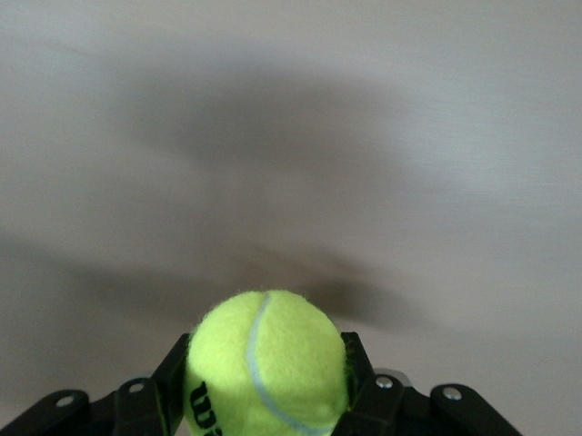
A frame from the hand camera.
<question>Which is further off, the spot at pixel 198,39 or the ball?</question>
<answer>spot at pixel 198,39</answer>
